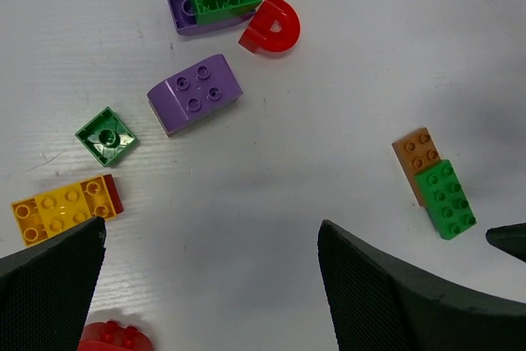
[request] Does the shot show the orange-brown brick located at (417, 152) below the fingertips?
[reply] no
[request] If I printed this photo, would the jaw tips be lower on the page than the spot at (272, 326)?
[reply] no
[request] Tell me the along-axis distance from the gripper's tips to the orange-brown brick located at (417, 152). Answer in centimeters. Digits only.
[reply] 14.2
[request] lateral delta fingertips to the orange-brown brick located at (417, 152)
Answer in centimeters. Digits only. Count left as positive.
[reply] -17.1
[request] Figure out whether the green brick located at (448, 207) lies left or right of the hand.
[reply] right
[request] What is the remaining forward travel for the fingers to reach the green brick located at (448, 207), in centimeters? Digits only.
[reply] 10.2
